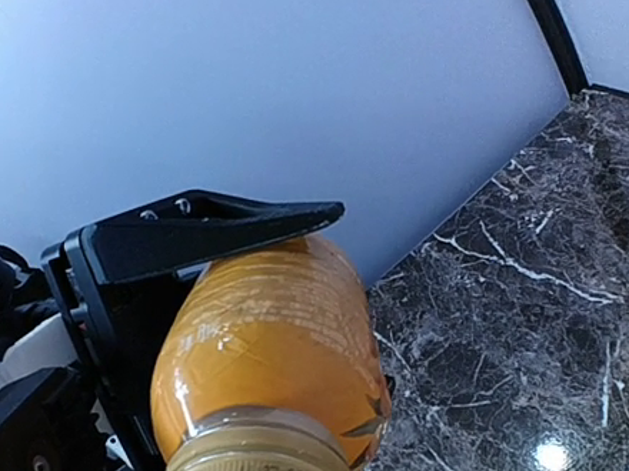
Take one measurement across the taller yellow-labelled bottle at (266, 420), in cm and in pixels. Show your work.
True span ≈ 5.8 cm
Edges: (153, 423), (388, 418)
Apparent span = √((388 − 153)² + (423 − 418)²) = 235 px
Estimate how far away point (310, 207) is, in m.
0.15
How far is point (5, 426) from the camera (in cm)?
10.2
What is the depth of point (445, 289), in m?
0.57
